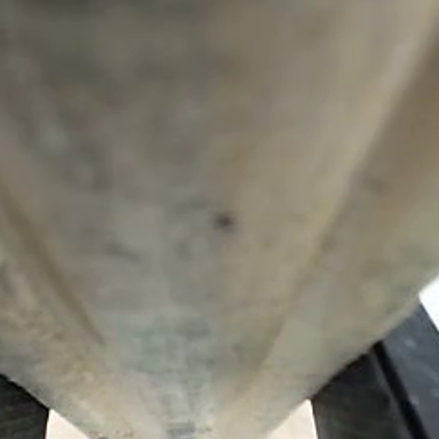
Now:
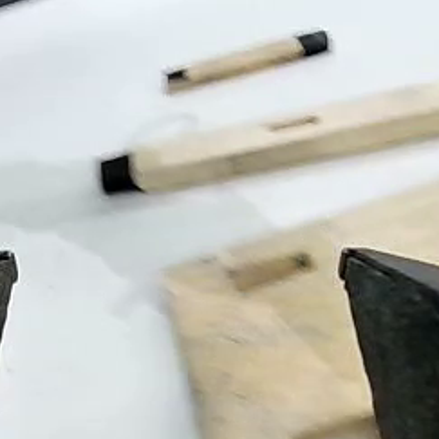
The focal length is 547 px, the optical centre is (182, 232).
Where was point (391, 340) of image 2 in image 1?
on the gripper
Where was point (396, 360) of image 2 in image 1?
on the gripper
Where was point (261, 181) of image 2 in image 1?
hidden
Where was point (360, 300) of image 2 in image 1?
on the gripper
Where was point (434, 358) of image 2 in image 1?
on the gripper
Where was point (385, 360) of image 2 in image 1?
on the gripper
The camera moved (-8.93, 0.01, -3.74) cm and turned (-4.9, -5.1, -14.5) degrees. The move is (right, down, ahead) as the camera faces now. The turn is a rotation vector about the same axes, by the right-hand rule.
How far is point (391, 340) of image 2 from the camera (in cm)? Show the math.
Match in image 1: it moves with the camera, so can't triangulate
Depth ≈ 8.3 cm
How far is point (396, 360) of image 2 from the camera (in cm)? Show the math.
Match in image 1: it moves with the camera, so can't triangulate
Depth ≈ 8.1 cm
